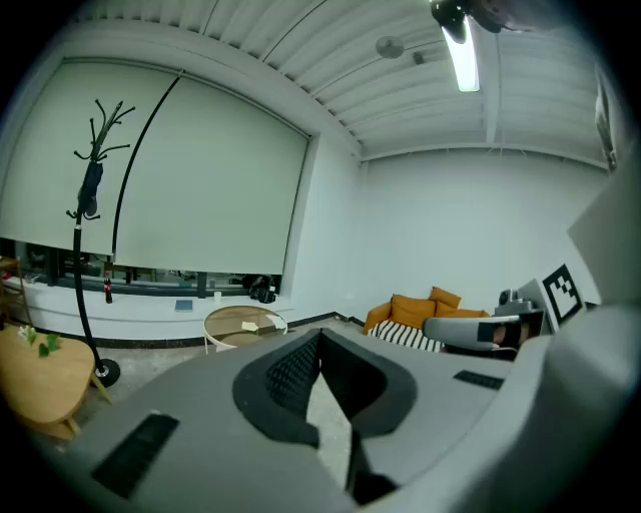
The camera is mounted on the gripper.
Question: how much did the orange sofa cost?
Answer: i can't tell what the sofa cost from a photo.

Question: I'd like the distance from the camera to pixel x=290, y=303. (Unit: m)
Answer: Looks like 1.79 m.

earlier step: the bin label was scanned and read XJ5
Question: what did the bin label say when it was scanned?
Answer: it read XJ5

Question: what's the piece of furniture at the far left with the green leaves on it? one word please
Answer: table

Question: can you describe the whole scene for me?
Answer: it's a wide fisheye view of a white-walled room with big pale blinds pulled most of the way down over the window. there's a wooden table and a black coat rack on the left, a small round table by the window, and an orange sofa with cushions further back on the right. a large grey piece of equipment with black parts fills the foreground.

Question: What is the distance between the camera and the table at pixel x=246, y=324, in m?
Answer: Around 0.97 m.

